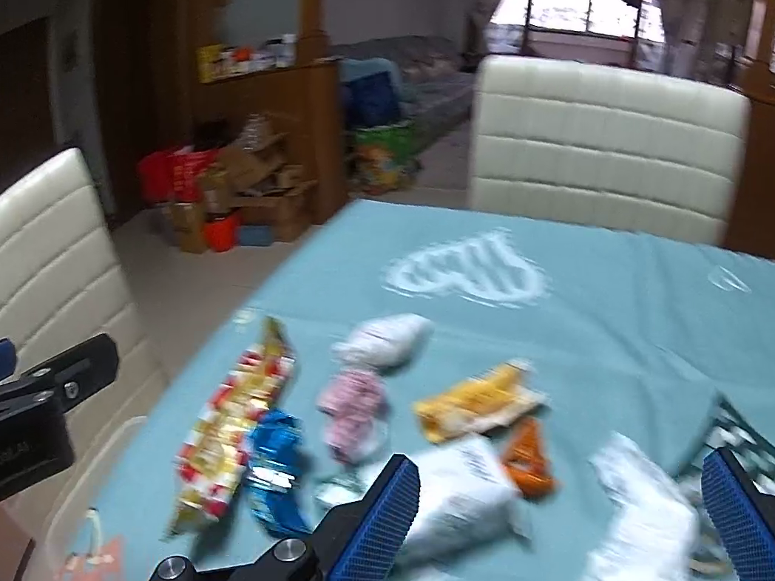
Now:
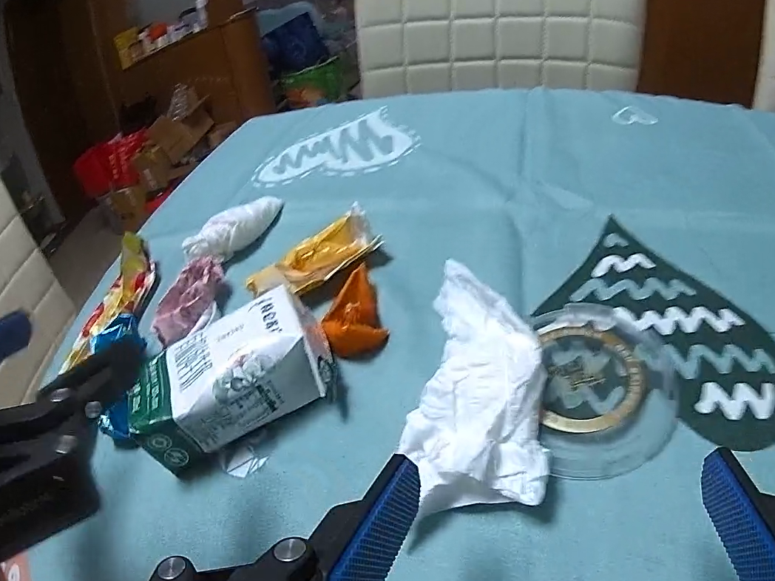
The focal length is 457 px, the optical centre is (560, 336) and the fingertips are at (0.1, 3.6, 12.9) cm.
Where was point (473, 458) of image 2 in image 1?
out of view
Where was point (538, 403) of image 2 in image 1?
[688, 554]
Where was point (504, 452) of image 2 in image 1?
out of view
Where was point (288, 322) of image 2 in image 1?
[497, 474]
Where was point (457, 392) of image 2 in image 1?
[635, 544]
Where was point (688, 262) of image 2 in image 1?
out of view
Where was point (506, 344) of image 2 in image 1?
[669, 510]
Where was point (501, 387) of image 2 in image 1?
[667, 543]
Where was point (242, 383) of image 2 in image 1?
[461, 522]
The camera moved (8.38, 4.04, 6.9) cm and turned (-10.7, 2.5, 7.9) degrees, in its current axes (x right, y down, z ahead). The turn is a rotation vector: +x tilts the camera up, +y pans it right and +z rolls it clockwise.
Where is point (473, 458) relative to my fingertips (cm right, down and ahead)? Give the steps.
In image 1: out of view, so can't triangulate
Estimated depth ≈ 15.7 cm
Right of the camera ≈ -3.1 cm
Down from the camera ≈ 4.4 cm
Offset = (right, down, depth) - fingertips = (-3.1, 4.4, 15.7) - (0.1, 3.6, 12.9) = (-3.2, 0.8, 2.8) cm
Between the fingers? no
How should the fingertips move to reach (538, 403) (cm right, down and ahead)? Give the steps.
In image 1: (688, 554)
Lens distortion: too large to triangulate
Estimated depth ≈ 17.4 cm
Right of the camera = (x - centre x) * depth / focal length = (538 - 560) * 17.4 / 457 = -0.8 cm
Down from the camera = (y - centre y) * depth / focal length = (403 - 336) * 17.4 / 457 = 2.6 cm
Offset = (right, down, depth) - fingertips = (-0.8, 2.6, 17.4) - (0.1, 3.6, 12.9) = (-0.9, -1.0, 4.5) cm
Between the fingers? no
